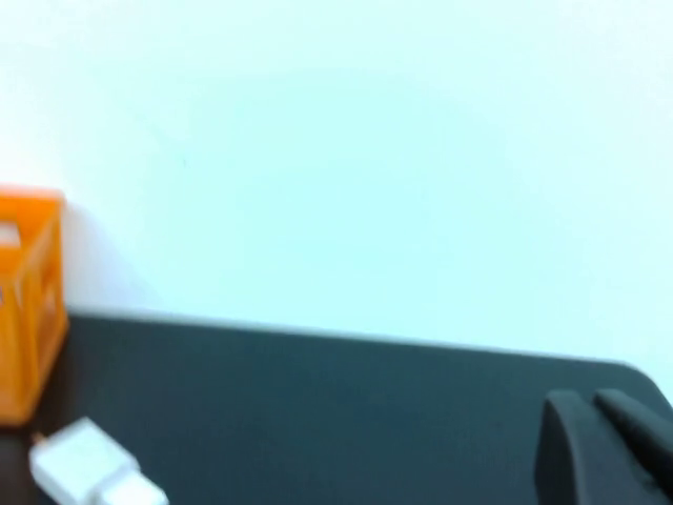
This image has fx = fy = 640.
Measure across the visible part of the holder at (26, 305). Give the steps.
True span ≈ 18.2 cm
Opposite edges: (33, 189), (33, 413)
Span in pixels = 413 - 189 = 224 px
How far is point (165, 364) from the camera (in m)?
0.552
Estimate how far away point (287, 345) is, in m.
0.606
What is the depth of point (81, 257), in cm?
56.9
